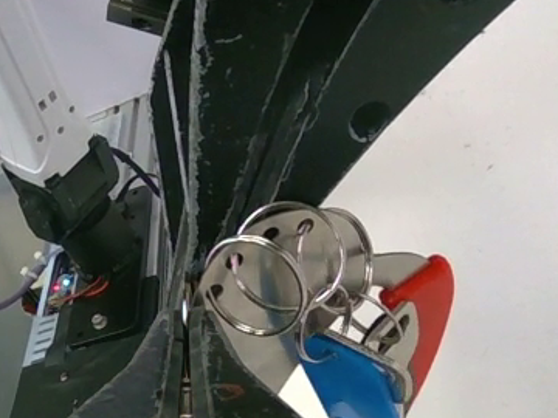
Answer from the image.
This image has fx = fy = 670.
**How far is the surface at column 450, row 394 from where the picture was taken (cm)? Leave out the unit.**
42.1

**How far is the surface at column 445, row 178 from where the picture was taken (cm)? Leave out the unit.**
56.6

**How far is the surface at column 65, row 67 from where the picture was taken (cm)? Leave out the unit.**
83.0

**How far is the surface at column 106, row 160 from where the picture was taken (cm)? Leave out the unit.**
55.3

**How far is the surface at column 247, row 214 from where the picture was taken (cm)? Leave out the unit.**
15.3

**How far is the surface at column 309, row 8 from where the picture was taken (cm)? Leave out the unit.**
12.2

